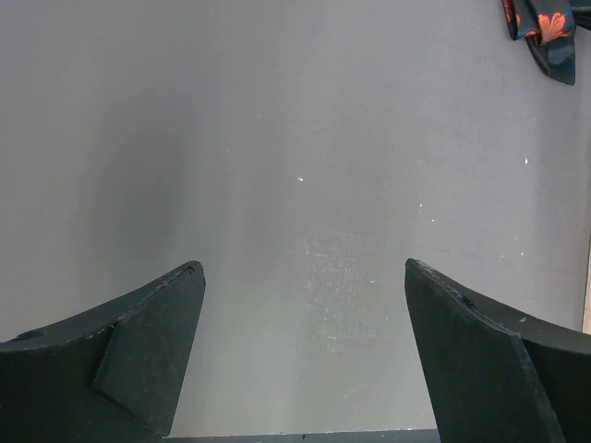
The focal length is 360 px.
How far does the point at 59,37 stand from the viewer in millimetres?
265

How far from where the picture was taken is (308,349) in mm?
323

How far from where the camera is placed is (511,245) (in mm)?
403

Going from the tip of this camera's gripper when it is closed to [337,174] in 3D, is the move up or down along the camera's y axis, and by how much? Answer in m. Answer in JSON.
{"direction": "up", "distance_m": 0.063}

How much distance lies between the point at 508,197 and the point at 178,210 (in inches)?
13.82

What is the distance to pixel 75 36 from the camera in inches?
10.54

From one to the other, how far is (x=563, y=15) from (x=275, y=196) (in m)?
0.38

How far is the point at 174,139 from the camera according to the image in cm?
29.0

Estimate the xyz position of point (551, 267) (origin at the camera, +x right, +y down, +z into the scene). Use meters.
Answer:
(0.298, 0.053, 0.423)

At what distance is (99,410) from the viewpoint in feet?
0.25

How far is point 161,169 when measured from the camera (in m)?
0.29

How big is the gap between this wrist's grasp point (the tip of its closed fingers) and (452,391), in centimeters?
7.0

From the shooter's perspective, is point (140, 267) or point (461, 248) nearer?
point (140, 267)

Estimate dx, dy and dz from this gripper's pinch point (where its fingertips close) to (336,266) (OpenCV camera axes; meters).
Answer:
(0.033, 0.022, 0.184)

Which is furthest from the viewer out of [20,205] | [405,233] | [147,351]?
[405,233]

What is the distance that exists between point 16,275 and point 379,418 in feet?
1.09

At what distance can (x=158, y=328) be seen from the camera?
0.342 feet

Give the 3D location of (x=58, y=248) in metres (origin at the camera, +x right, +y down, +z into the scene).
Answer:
(-0.178, 0.020, 0.262)

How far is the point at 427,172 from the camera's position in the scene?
368 mm

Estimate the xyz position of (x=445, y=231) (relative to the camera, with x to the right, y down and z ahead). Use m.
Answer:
(0.151, 0.009, 0.374)

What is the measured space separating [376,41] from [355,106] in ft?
0.23

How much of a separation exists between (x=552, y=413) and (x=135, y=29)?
0.34m

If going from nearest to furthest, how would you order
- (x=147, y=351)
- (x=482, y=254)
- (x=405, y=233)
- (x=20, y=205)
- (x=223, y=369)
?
(x=147, y=351)
(x=20, y=205)
(x=223, y=369)
(x=405, y=233)
(x=482, y=254)

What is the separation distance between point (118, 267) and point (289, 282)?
13.8 cm

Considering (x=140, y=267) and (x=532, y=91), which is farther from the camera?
(x=532, y=91)

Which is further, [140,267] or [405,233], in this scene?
[405,233]

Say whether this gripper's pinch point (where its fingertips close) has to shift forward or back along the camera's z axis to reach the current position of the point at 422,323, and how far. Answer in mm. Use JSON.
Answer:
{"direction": "back", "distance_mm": 24}
